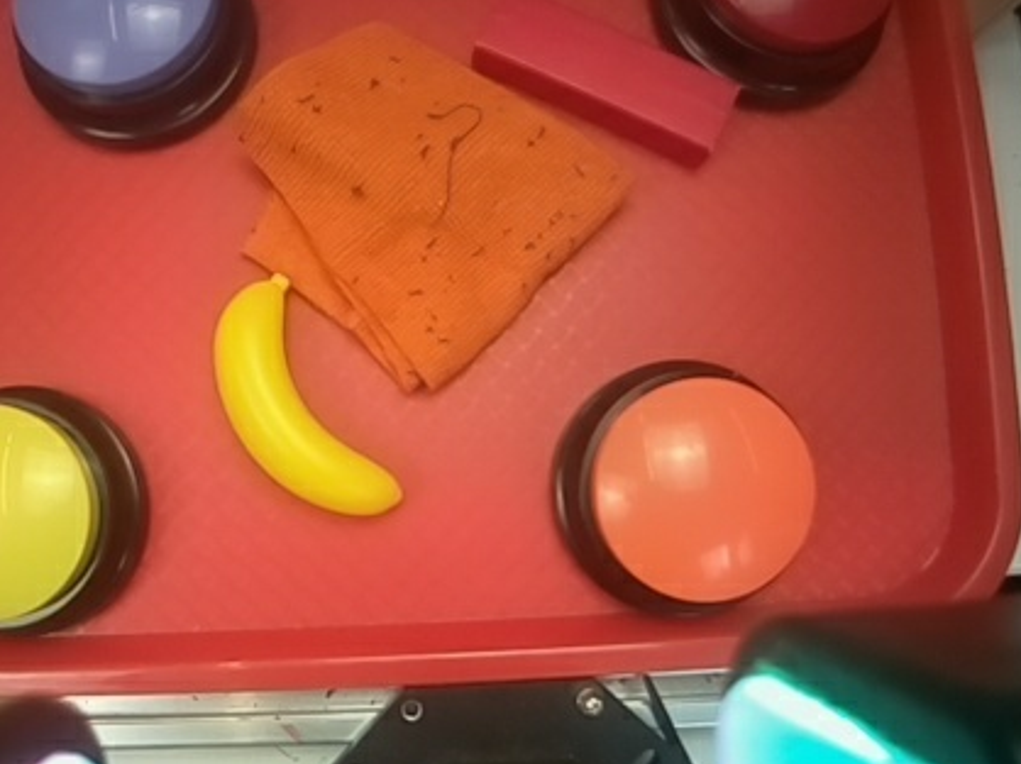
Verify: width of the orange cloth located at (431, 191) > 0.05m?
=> yep
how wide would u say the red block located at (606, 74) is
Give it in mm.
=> 31mm
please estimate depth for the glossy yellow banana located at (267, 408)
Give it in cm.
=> 25.6cm
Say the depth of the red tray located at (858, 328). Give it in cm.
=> 28.7cm
